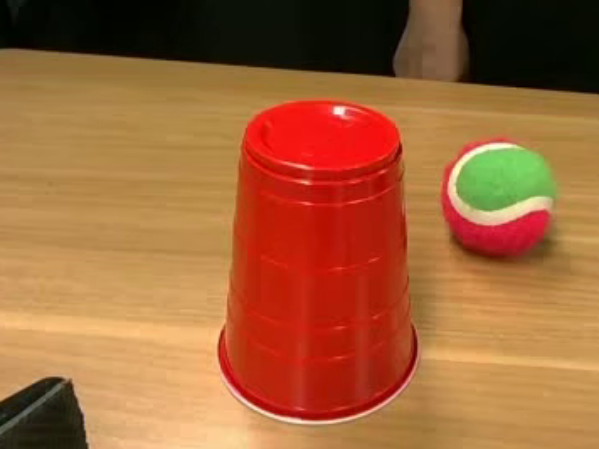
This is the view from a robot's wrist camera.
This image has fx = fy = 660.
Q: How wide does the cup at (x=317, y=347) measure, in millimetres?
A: approximately 70 mm
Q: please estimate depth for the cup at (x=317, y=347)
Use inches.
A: approximately 10.4 in
